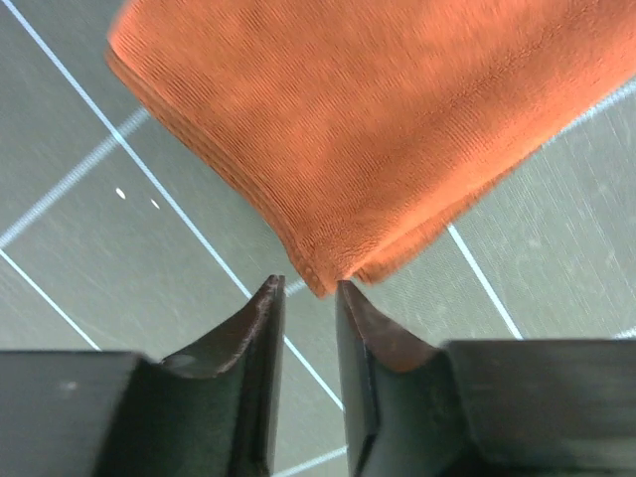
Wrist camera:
Operator: What distance is the point at [277, 138] from the camera at?
Options: 17 cm | 11 cm
Robot: 17 cm
Operator: Could you estimate how far the point at [127, 34] is from the camera?
Options: 33 cm | 16 cm
Robot: 16 cm
Operator: Give the 3D distance separating the point at [277, 138] and the point at [127, 34].
Options: 15 cm | 4 cm | 2 cm | 7 cm
Robot: 7 cm
Operator: what depth is the point at [209, 347] at
Options: 12 cm | 17 cm | 8 cm | 6 cm
Robot: 8 cm
Operator: What's the distance to the point at [597, 108] from the camera position?
Options: 7 cm | 10 cm | 15 cm
Robot: 15 cm
Operator: The point at [568, 318] to the point at [246, 437], how far?
Options: 50 cm | 11 cm | 30 cm | 18 cm
Robot: 18 cm
Operator: Range to the point at [246, 437]?
Options: 7 cm | 11 cm | 17 cm | 4 cm
Robot: 7 cm
